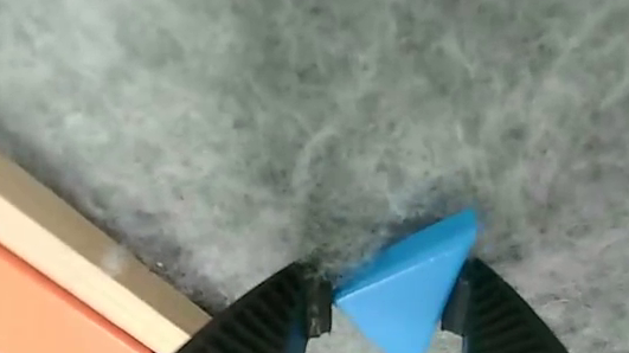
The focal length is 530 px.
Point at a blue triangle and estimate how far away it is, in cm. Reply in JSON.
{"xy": [404, 286], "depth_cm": 11.0}
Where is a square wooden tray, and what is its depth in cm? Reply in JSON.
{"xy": [109, 281], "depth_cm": 10.9}
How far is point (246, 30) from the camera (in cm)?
9.0
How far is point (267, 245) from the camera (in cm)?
11.6
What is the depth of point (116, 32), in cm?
9.0
